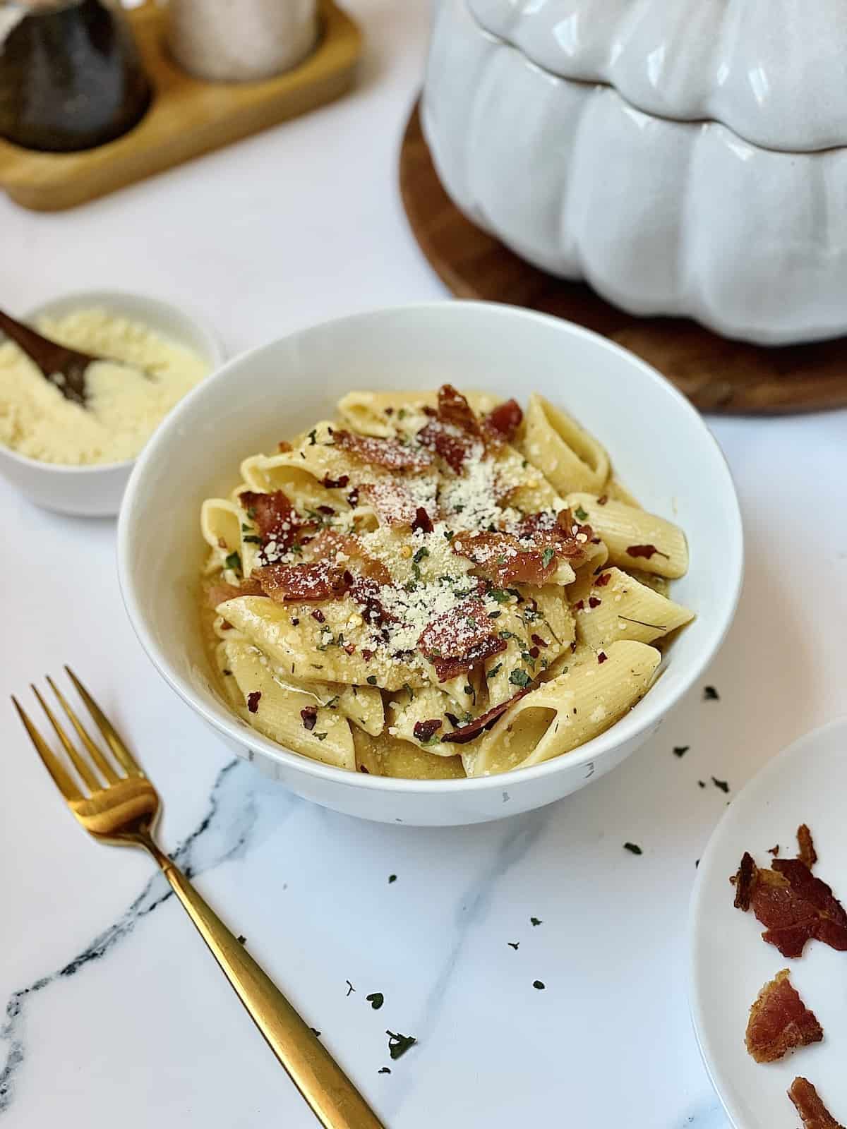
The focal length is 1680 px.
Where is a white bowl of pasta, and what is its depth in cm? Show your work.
Pixel: (430, 560)
Edges: (118, 564), (742, 556)
Apparent size = sqrt((742 - 118)^2 + (564 - 556)^2) = 624 px
Physical size ≈ 16.6 cm
Depth = focal length * physical size / apparent size = 1680 * 16.6 / 624 = 44.7 cm
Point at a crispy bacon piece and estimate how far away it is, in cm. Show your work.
Pixel: (505, 558)
Edges: (451, 542), (553, 573)
Apparent size = sqrt((553 - 451)^2 + (573 - 542)^2) = 107 px
Physical size ≈ 2.8 cm
Depth = focal length * physical size / apparent size = 1680 * 2.8 / 107 = 44.0 cm
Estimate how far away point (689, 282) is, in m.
0.508
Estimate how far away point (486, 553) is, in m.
0.440
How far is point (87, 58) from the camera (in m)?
0.590
